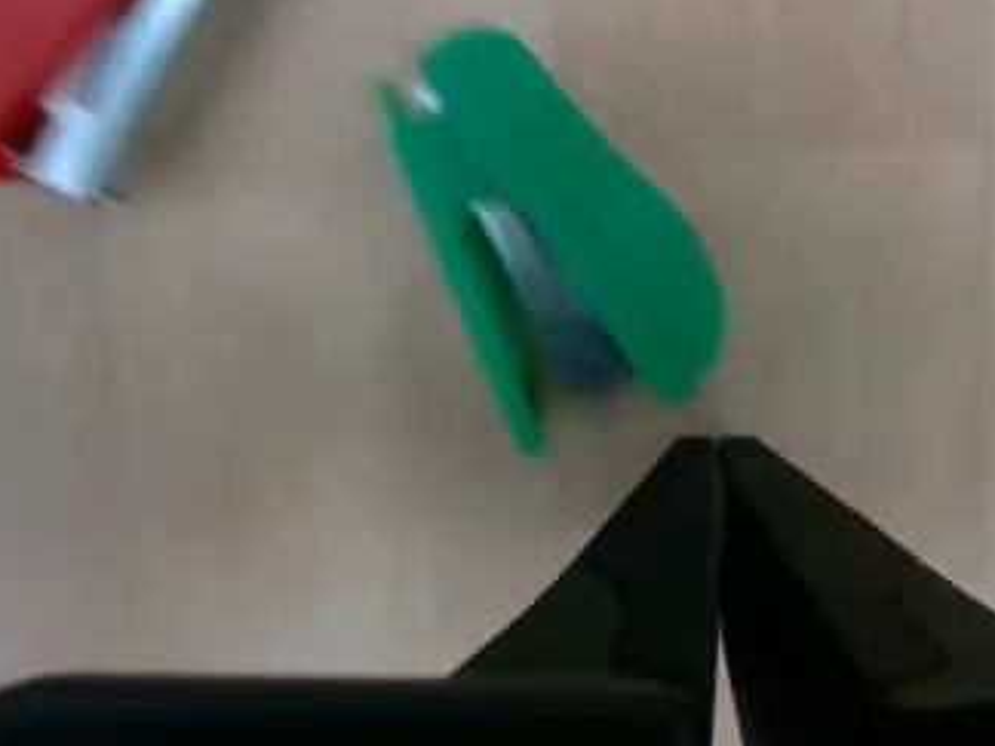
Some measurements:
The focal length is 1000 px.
1. L/R offset to the red stapler remover from the tips?
a: left: 0.06 metres
b: right: 0.06 metres
a
